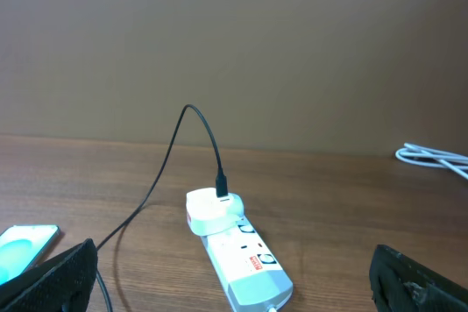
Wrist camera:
Query: Would you say the phone is less than 50 cm from the gripper's fingertips? Answer in JSON.
Result: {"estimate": true}
